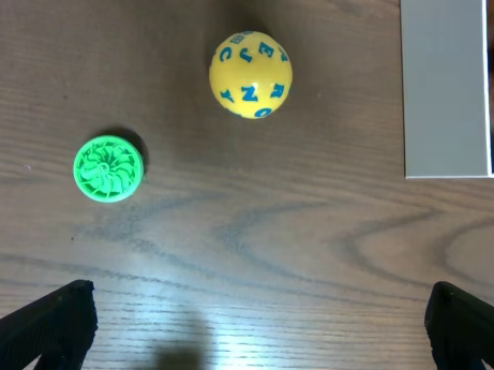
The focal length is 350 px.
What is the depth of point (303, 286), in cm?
31.9
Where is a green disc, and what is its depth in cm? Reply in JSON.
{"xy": [107, 165], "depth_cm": 26.6}
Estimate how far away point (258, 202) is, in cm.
31.2
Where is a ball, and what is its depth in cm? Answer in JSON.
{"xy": [250, 70], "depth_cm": 24.7}
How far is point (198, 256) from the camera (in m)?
0.30
